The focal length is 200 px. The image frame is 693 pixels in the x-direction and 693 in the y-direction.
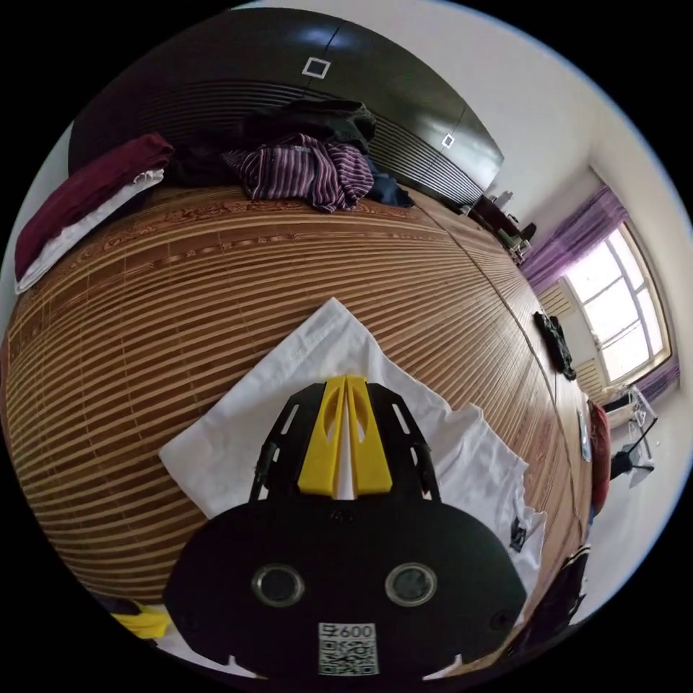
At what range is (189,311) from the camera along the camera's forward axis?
20.4cm

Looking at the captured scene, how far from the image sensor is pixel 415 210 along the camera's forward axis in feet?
2.238

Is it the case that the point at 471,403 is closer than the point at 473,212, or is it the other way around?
the point at 471,403

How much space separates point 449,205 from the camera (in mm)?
1254

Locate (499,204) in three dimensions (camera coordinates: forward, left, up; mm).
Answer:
(1678, -1909, 1883)

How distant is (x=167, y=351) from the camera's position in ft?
0.578

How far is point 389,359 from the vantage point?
0.293 meters

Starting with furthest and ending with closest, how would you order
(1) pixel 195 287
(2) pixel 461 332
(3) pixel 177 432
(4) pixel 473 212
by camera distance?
(4) pixel 473 212
(2) pixel 461 332
(1) pixel 195 287
(3) pixel 177 432

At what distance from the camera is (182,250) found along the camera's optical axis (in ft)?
0.745

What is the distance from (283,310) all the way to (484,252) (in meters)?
1.208

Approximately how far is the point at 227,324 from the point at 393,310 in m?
0.262

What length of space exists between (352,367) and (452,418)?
0.183m

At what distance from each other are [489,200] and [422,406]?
2790mm

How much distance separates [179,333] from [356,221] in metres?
0.442

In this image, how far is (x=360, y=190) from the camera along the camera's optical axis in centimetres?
46.5

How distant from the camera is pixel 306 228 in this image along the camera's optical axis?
34.8cm

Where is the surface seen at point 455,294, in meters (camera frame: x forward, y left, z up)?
(0.471, -0.281, 0.158)

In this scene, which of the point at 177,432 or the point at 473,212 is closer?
the point at 177,432

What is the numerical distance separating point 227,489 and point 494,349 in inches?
23.45

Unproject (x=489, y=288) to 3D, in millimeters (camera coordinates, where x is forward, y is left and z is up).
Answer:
(623, -528, 248)

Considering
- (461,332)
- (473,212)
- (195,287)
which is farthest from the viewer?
(473,212)

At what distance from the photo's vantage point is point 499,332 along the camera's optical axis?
1.649 ft

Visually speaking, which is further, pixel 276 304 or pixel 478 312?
pixel 478 312
